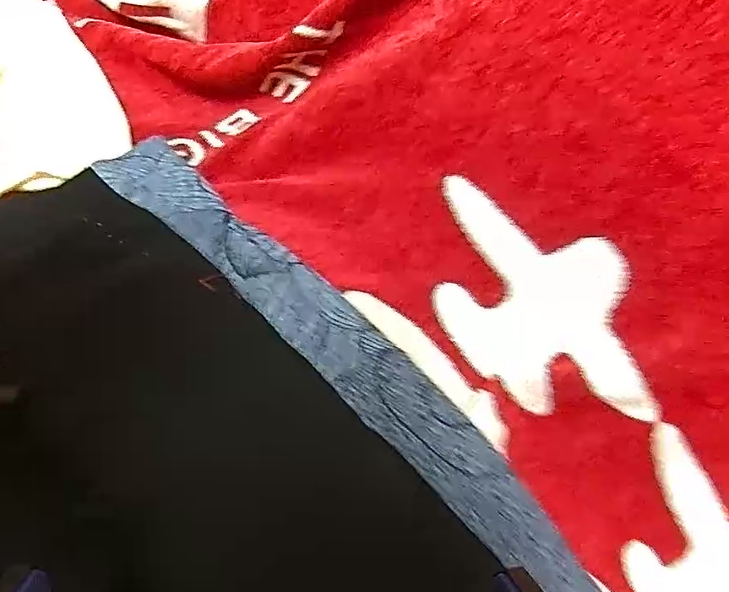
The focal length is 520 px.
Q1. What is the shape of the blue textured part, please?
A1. A long, narrow band

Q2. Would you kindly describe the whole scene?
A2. A fuzzy red cloth with white shapes and white lettering is spread across much of the view. A black item that looks like fabric, with a textured blue edge, covers the lower left. Something pale with a bit of yellow at its edge is in the upper left corner.

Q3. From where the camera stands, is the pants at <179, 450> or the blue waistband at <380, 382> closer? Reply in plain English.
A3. Between the pants at <179, 450> and the blue waistband at <380, 382>, the one closer to the camera is the pants.

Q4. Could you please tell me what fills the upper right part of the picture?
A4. It is a fuzzy red cloth, like a blanket or towel, with white designs on it.

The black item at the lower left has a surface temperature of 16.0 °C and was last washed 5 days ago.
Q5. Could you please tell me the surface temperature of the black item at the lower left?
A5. The surface temperature of the black item is 16.0 °C.

